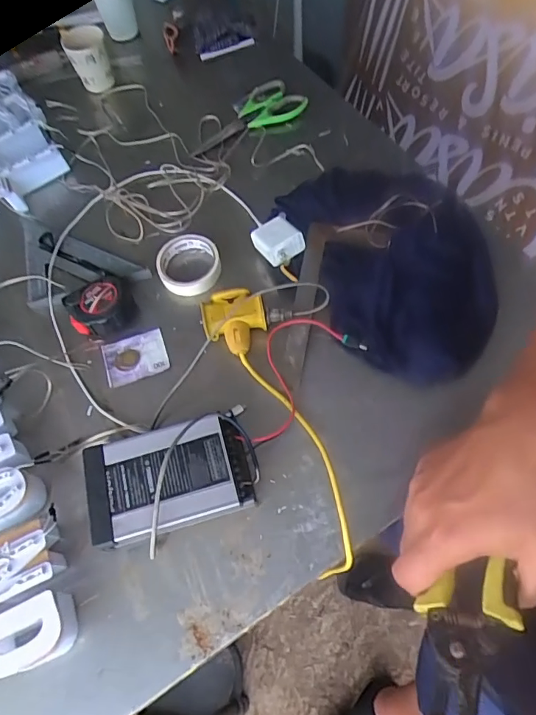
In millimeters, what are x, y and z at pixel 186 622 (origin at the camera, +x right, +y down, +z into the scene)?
(-87, 283, 517)

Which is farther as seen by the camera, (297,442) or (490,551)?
(297,442)

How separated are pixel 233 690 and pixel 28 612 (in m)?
0.83

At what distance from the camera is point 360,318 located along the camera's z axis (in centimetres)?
63.2

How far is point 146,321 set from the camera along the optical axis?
26.37 inches

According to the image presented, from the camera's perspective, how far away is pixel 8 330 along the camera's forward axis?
696 mm

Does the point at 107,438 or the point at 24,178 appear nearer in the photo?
the point at 107,438

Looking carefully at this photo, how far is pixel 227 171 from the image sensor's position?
0.81 metres

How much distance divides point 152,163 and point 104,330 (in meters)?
0.34

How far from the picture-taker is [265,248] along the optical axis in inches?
26.09

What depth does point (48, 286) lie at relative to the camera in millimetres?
706

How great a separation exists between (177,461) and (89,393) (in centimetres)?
18.3

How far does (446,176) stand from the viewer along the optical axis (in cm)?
145.2

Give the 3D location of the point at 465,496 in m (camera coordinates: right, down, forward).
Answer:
(0.119, 0.084, 0.292)

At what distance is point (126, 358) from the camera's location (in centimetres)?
65.8

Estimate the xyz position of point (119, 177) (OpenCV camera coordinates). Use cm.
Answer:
(-24.9, -30.3, 80.9)

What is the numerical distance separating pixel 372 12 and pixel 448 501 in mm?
1189

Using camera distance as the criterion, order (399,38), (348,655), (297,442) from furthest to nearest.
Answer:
(399,38) > (348,655) > (297,442)

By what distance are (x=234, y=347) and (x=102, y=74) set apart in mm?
699

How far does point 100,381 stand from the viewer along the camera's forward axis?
0.64m

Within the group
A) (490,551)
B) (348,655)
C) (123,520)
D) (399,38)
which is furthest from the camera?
(399,38)

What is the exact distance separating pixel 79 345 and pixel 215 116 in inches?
19.93

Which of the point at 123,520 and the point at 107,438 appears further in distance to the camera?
the point at 107,438
